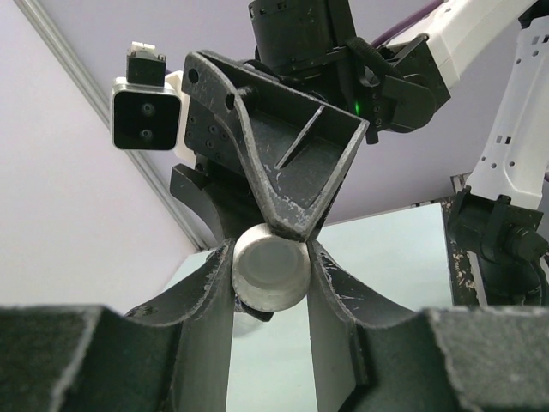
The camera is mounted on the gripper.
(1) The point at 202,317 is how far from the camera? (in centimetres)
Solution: About 7.5cm.
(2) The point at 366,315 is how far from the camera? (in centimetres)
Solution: About 7.2cm.
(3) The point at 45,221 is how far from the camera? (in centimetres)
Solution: About 69.6cm.
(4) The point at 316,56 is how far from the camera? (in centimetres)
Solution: About 24.1cm.
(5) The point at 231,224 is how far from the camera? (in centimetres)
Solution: About 18.2cm.
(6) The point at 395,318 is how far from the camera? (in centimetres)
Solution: About 6.9cm.
